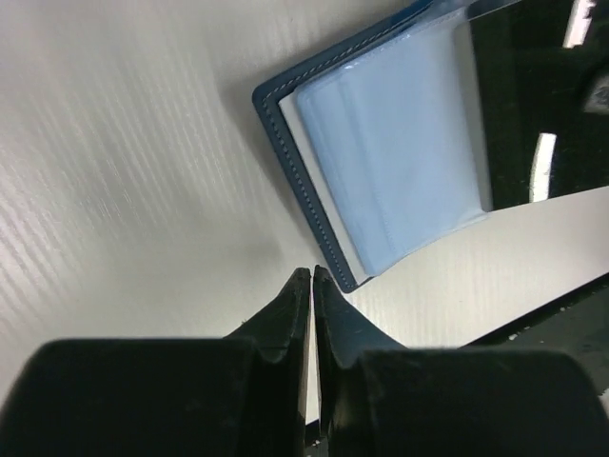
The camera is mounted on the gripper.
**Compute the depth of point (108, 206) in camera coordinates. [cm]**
roughly 13.5 centimetres

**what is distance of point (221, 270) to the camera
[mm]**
roughly 159 millimetres

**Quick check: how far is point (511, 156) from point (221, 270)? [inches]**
roughly 5.2 inches

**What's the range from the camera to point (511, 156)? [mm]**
roughly 157 millimetres

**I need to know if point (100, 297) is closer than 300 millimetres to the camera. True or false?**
true

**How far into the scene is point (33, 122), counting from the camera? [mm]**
roughly 118 millimetres

